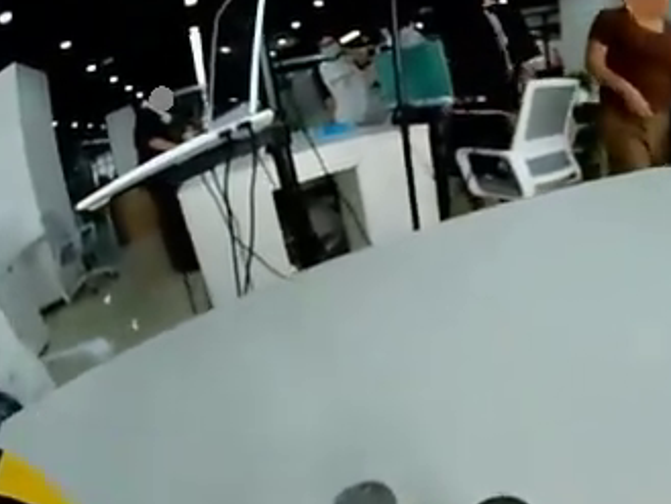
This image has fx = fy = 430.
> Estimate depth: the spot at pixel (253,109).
approx. 50.5cm
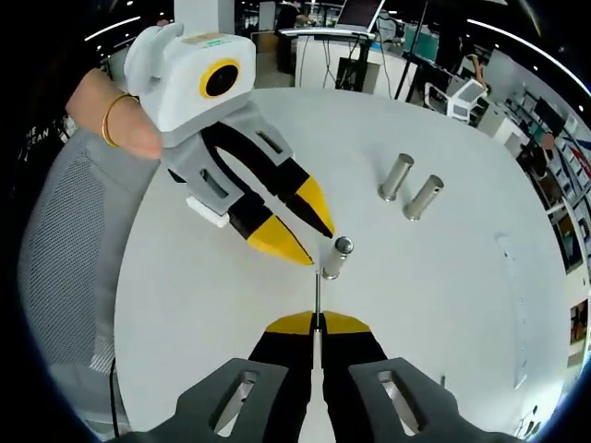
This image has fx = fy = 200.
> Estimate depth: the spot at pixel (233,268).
approx. 17.6cm
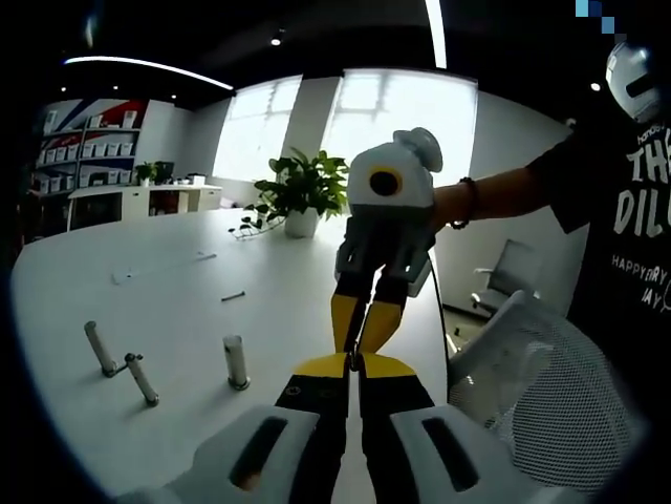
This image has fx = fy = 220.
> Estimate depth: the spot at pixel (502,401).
approx. 17.9cm
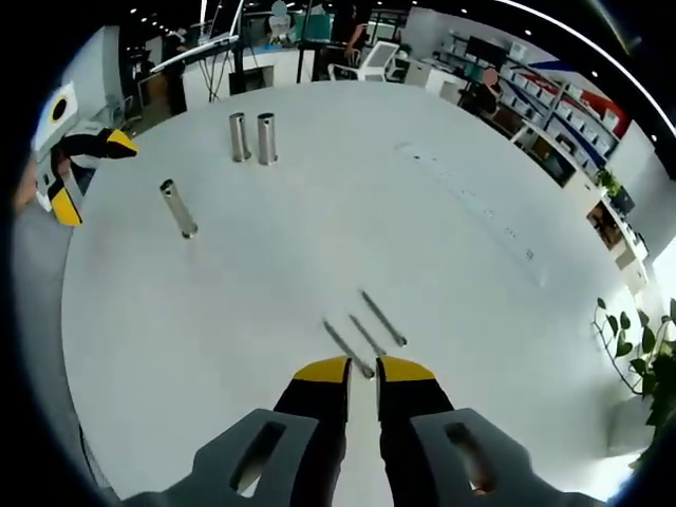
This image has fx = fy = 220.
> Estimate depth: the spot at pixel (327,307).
approx. 16.2cm
